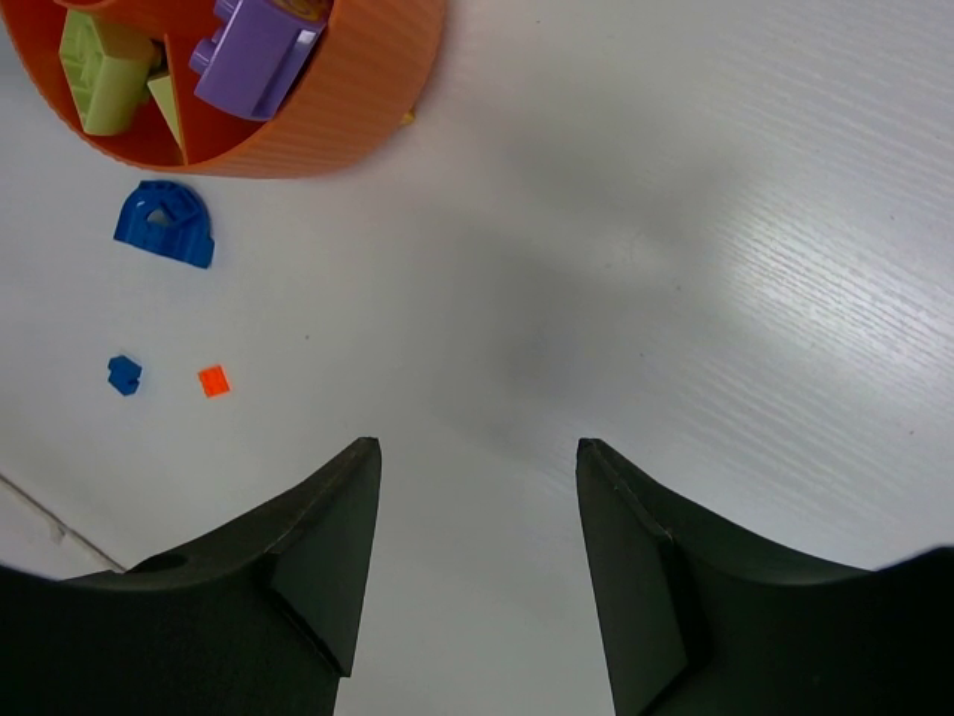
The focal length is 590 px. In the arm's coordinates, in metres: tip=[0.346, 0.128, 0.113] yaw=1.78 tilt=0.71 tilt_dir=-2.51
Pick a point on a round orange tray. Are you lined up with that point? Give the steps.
Round orange tray: pixel (365, 75)
Where the gripper would land, going straight down: (573, 355)
Gap right in the image ≈ -0.060 m
Gap up in the image ≈ 0.107 m
Image right, in the arm's axes = (cos(yaw), sin(yaw)) = (cos(1.78), sin(1.78)) = (-0.208, 0.978)
Image up, in the arm's axes = (-sin(yaw), cos(yaw)) = (-0.978, -0.208)
Move = gap right * image right + gap up * image up = -0.060 * (-0.208, 0.978) + 0.107 * (-0.978, -0.208) = (-0.092, -0.081) m
Target = tip + move = (0.346, 0.128) + (-0.092, -0.081) = (0.254, 0.047) m
Length of the move = sqrt((-0.092)^2 + (-0.081)^2) = 0.123 m
Lined up (within 0.02 m)? 0.123 >= 0.02, so no
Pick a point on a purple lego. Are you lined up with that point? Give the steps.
Purple lego: pixel (254, 58)
Where the gripper would land, going straight down: (573, 355)
Gap right in the image ≈ -0.066 m
Gap up in the image ≈ 0.100 m
Image right, in the arm's axes = (cos(yaw), sin(yaw)) = (cos(1.78), sin(1.78)) = (-0.208, 0.978)
Image up, in the arm's axes = (-sin(yaw), cos(yaw)) = (-0.978, -0.208)
Move = gap right * image right + gap up * image up = -0.066 * (-0.208, 0.978) + 0.100 * (-0.978, -0.208) = (-0.084, -0.085) m
Target = tip + move = (0.346, 0.128) + (-0.084, -0.085) = (0.262, 0.043) m
Length of the move = sqrt((-0.084)^2 + (-0.085)^2) = 0.120 m
Lined up (within 0.02 m)? 0.120 >= 0.02, so no
